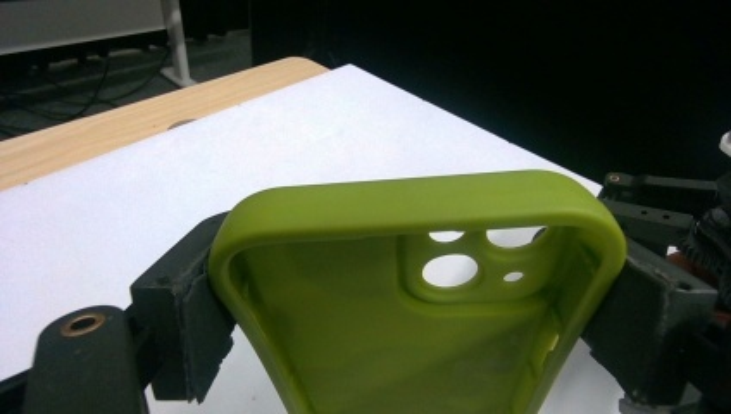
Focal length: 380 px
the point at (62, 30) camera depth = 1265 mm
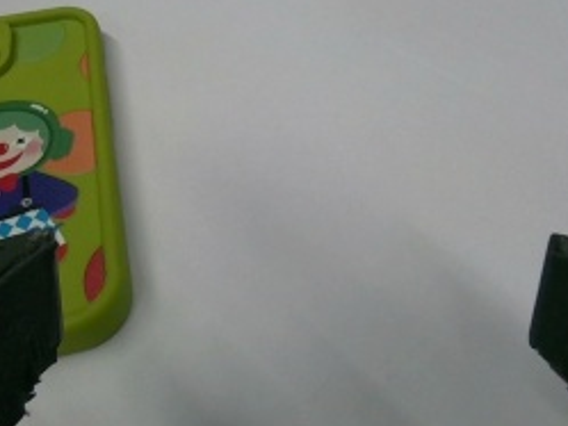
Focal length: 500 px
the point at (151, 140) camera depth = 180 mm
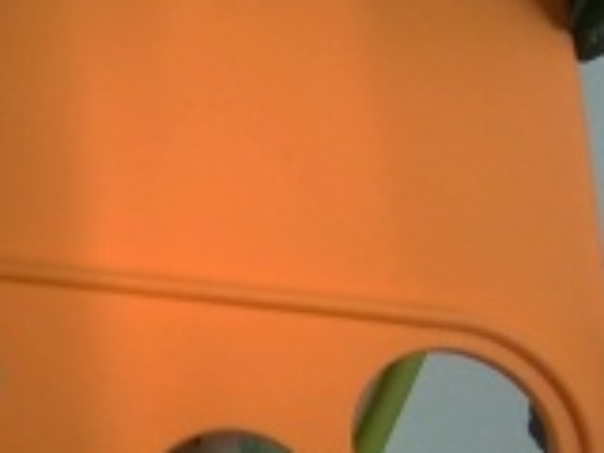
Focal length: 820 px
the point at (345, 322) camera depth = 77 mm
